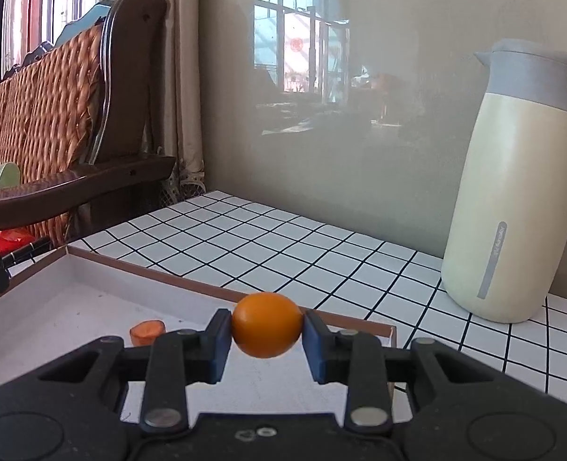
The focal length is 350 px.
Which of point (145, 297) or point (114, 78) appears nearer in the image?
point (145, 297)

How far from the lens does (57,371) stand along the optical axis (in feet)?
0.217

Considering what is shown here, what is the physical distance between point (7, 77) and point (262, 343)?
1890 millimetres

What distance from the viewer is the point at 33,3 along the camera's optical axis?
4.050 feet

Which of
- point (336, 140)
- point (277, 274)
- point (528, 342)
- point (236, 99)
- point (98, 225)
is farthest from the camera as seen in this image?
point (236, 99)

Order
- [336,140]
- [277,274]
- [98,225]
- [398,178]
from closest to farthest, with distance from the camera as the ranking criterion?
[277,274]
[398,178]
[336,140]
[98,225]

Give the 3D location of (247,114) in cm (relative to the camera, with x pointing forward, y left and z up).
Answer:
(59.4, 6.2, 20.3)

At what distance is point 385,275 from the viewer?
1.275 feet

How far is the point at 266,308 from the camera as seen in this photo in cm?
13.4

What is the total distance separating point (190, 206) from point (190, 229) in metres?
0.089

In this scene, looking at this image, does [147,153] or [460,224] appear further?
[147,153]

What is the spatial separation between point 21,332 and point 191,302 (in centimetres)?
17.4

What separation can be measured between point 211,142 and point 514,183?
548 mm

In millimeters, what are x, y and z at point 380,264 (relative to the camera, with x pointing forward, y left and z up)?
(409, -116, -41)

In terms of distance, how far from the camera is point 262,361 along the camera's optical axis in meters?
0.258

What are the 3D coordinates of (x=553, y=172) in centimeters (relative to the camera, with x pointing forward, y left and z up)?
(23.9, -23.8, 5.2)

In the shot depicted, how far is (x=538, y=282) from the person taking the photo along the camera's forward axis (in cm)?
27.6

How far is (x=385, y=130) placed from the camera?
0.458 metres

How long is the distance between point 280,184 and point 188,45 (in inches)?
12.39

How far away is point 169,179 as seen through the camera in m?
0.657

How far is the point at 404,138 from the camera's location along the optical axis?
0.446 metres

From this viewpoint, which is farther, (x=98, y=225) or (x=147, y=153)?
(x=147, y=153)

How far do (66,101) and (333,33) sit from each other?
1.755ft
